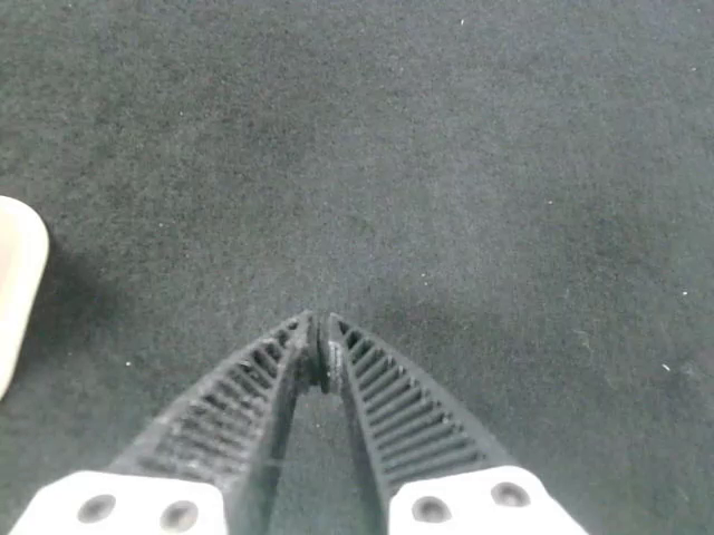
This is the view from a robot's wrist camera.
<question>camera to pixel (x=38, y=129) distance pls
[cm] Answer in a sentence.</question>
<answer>It's about 17.4 centimeters away.</answer>
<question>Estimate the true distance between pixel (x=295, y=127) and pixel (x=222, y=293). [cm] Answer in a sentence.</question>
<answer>They're about 6.6 centimeters apart.</answer>
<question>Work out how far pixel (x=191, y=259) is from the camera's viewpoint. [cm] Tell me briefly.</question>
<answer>16.4 centimeters from the camera.</answer>
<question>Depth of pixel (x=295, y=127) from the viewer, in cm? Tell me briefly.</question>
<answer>Roughly 18.3 centimeters from the viewpoint.</answer>
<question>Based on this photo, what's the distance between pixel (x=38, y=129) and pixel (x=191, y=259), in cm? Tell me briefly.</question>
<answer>approx 7.1 centimeters</answer>
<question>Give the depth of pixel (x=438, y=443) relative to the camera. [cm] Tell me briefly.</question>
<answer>Estimated at 8.9 centimeters.</answer>
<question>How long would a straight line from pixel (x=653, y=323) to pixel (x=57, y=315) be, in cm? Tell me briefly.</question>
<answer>Estimated: 19.2 centimeters.</answer>
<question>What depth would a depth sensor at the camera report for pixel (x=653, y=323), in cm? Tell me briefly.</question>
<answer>Close to 17.2 centimeters.</answer>
